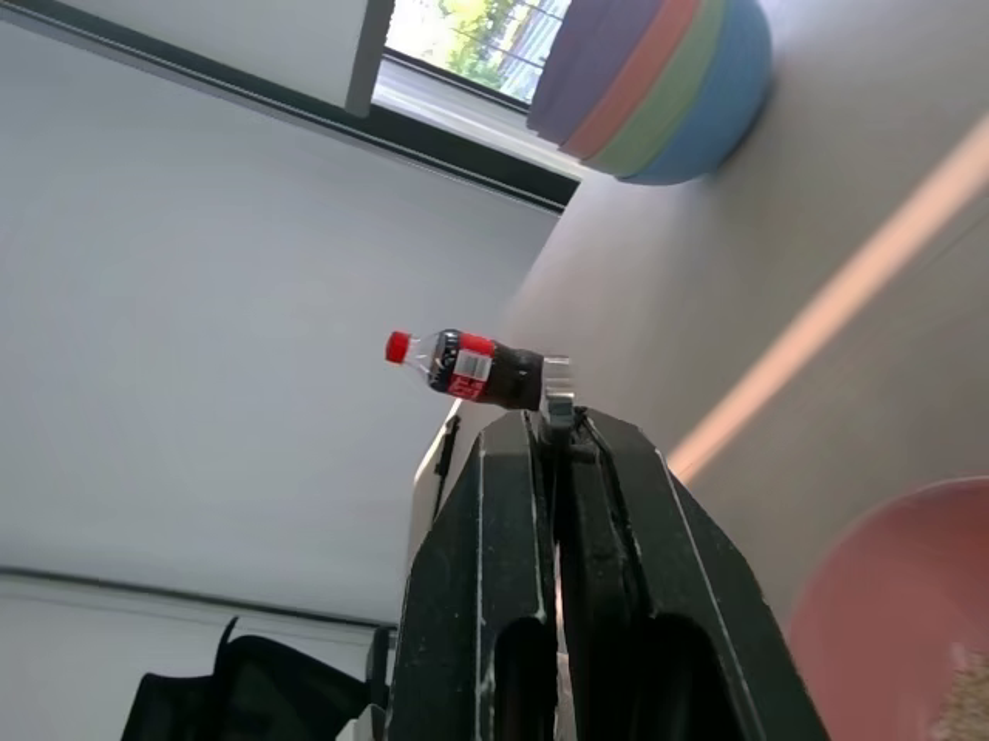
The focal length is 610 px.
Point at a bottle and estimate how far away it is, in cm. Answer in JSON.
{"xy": [469, 366], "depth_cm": 51.4}
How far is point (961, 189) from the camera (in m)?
0.22
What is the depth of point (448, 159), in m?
0.81
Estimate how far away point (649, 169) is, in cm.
35.8
